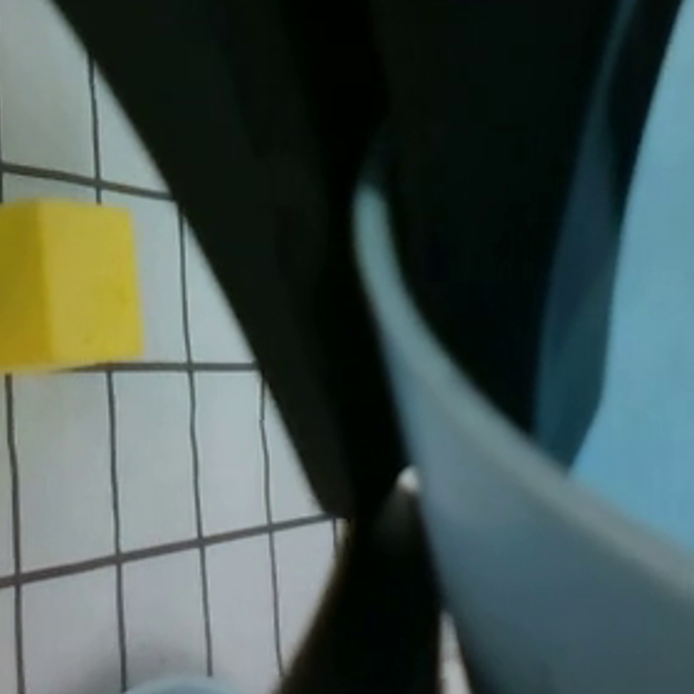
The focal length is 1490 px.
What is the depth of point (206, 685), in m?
0.372
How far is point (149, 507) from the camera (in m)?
0.362
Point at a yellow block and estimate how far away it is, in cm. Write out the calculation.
Location: (25, 285)
Endpoints: (20, 204), (32, 369)
Apparent size = sqrt((32 - 20)^2 + (369 - 204)^2) = 165 px
Physical size: about 3.3 cm
Distance = focal length * physical size / apparent size = 1490 * 3.3 / 165 = 29.8 cm
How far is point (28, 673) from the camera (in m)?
0.316
